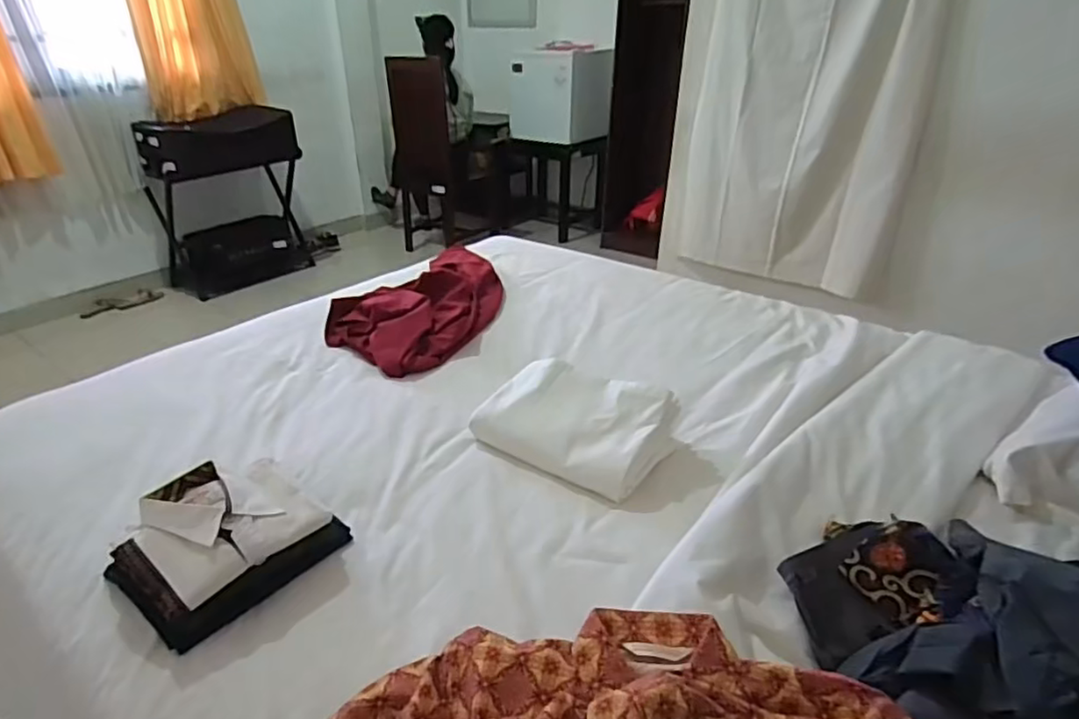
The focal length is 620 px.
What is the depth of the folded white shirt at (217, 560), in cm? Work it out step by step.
Edges: (151, 563), (287, 476)
Actual span ≈ 20.4 cm
Apparent span = sqrt((287 - 151)^2 + (563 - 476)^2) = 161 px
Depth = focal length * actual span / apparent span = 620 * 20.4 / 161 = 78.6 cm
